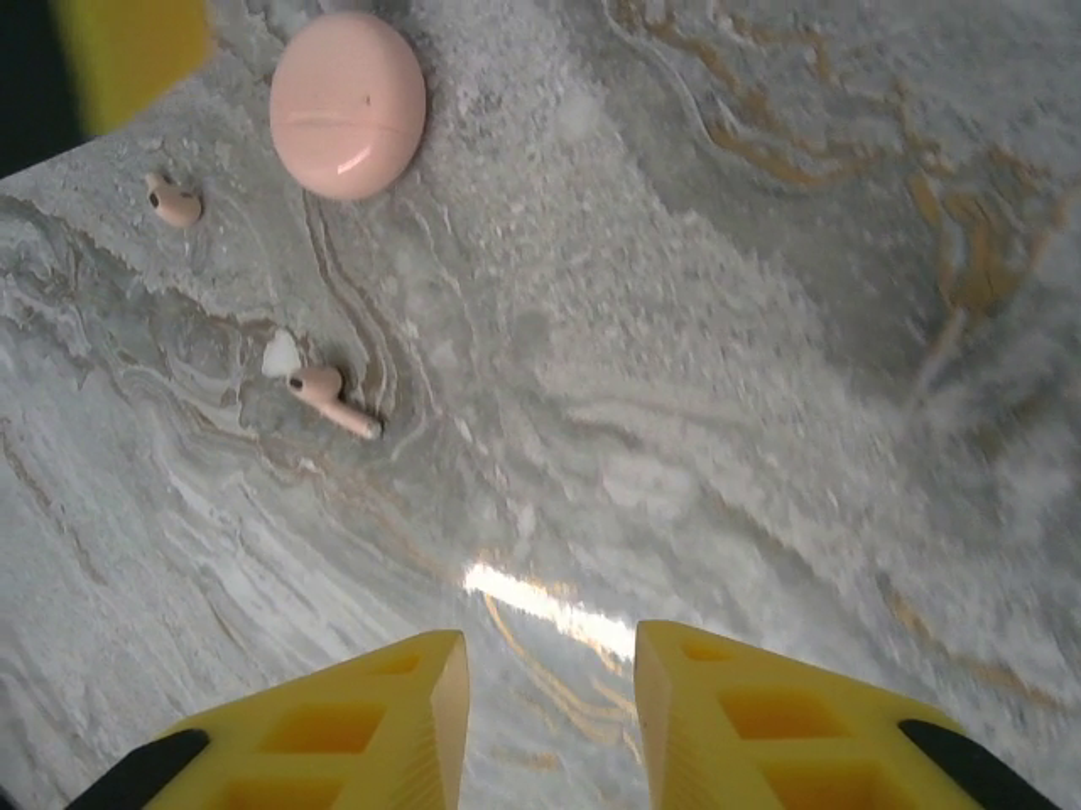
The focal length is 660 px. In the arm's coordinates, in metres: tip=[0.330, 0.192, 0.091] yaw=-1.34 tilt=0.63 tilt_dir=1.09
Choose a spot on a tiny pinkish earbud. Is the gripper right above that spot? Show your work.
Tiny pinkish earbud: pixel (316, 387)
Spot straight below the gripper: (700, 537)
Error right in the image ≈ -0.114 m
Error up in the image ≈ 0.038 m
Image right, in the arm's axes = (cos(yaw), sin(yaw)) = (cos(-1.34), sin(-1.34)) = (0.229, -0.973)
Image up, in the arm's axes = (-sin(yaw), cos(yaw)) = (0.973, 0.229)
Move = error right · image right + error up · image up = -0.114 · (0.229, -0.973) + 0.038 · (0.973, 0.229) = (0.011, 0.120) m
Goal = tip + move = (0.330, 0.192) + (0.011, 0.120) = (0.341, 0.312) m
Distance to move = √(0.011² + 0.120²) = 0.121 m
Lined up (within 0.02 m)? 0.121 ≥ 0.02, so no
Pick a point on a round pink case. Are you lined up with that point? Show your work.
Round pink case: pixel (347, 91)
Spot straight below the gripper: (700, 537)
Error right in the image ≈ -0.084 m
Error up in the image ≈ 0.115 m
Image right, in the arm's axes = (cos(yaw), sin(yaw)) = (cos(-1.34), sin(-1.34)) = (0.229, -0.973)
Image up, in the arm's axes = (-sin(yaw), cos(yaw)) = (0.973, 0.229)
Move = error right · image right + error up · image up = -0.084 · (0.229, -0.973) + 0.115 · (0.973, 0.229) = (0.093, 0.108) m
Goal = tip + move = (0.330, 0.192) + (0.093, 0.108) = (0.423, 0.300) m
Distance to move = √(0.093² + 0.108²) = 0.143 m
Lined up (within 0.02 m)? 0.143 ≥ 0.02, so no
